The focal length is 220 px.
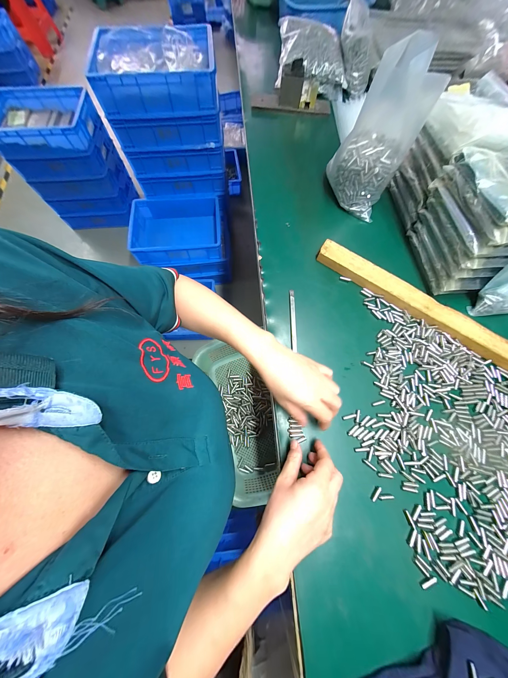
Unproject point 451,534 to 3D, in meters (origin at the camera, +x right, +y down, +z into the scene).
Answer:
(0.265, 0.263, 0.299)

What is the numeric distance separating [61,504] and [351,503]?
13.12 inches

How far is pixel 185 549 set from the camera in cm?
18.1

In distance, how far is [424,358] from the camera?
1.238 feet

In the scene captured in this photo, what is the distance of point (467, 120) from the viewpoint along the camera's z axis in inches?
12.24

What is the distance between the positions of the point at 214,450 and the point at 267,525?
10.8 centimetres

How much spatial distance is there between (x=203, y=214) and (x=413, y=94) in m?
0.959

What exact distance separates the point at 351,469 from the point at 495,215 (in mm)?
404

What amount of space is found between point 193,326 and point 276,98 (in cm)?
66.8

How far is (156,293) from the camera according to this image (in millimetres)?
294

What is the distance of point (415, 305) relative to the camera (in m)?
0.392

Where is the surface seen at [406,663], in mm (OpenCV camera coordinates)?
(176, 373, 255)

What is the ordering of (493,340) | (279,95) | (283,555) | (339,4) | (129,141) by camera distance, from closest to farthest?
(283,555)
(493,340)
(279,95)
(339,4)
(129,141)

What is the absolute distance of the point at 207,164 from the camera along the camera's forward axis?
94.9cm

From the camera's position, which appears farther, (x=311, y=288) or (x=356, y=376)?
(x=311, y=288)

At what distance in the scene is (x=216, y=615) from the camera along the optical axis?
0.221 m

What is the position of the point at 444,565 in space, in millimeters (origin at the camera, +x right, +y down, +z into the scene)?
(247, 293, 287)

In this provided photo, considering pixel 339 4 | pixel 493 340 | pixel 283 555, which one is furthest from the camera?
pixel 339 4

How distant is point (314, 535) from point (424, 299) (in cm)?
40.0

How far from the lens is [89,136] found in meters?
1.000

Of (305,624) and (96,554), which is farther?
(305,624)

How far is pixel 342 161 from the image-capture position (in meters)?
0.418
